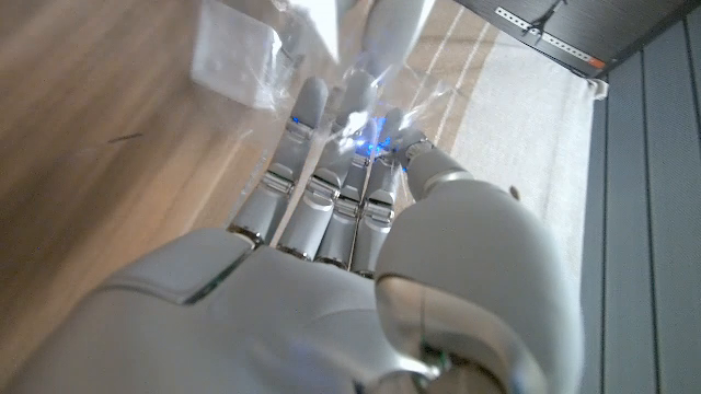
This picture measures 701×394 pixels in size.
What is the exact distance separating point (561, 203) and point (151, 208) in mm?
868

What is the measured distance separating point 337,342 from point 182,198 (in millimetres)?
231

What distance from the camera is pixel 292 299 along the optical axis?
2.45 inches

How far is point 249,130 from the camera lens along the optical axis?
30.2 cm

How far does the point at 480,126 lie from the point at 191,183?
650 mm

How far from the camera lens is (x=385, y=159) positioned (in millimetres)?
130

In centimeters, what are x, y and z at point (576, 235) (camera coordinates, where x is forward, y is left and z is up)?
(66.0, -62.7, -8.2)

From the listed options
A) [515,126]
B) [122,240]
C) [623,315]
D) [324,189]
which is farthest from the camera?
[623,315]

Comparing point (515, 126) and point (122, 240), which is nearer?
point (122, 240)

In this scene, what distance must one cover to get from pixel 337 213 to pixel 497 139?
26.23 inches

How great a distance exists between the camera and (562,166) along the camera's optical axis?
2.149 feet

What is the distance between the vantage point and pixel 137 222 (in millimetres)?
188

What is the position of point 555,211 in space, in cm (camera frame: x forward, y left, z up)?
(65.0, -56.2, -2.2)

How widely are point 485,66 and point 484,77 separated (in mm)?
28

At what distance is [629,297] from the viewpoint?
0.98m

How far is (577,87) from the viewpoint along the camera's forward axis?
0.67m

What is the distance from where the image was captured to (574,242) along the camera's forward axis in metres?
0.66

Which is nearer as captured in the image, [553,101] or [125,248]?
[125,248]

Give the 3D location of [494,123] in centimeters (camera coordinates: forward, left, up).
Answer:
(62.8, -38.4, 19.1)

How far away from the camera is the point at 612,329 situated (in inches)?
39.00

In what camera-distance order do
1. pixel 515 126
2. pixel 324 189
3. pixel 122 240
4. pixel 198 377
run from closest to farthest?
pixel 198 377 → pixel 324 189 → pixel 122 240 → pixel 515 126

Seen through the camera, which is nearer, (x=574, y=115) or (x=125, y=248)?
(x=125, y=248)

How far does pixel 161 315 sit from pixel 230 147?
253mm
